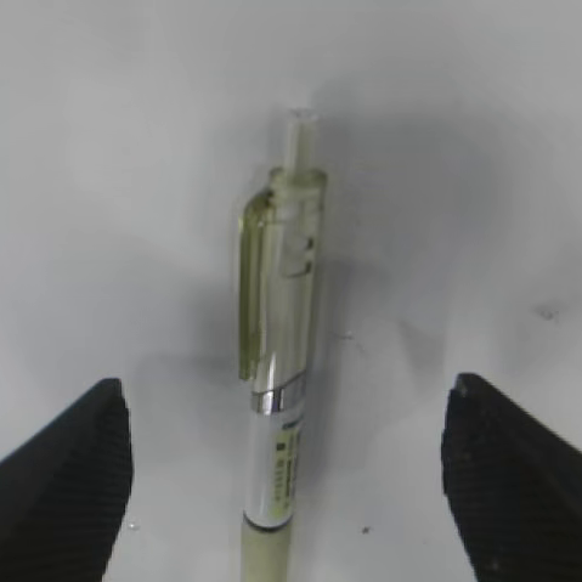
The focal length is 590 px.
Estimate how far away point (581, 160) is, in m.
0.113
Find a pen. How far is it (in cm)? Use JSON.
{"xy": [282, 215], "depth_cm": 11.0}
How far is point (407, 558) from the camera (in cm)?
15.6
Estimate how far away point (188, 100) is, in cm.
11.2
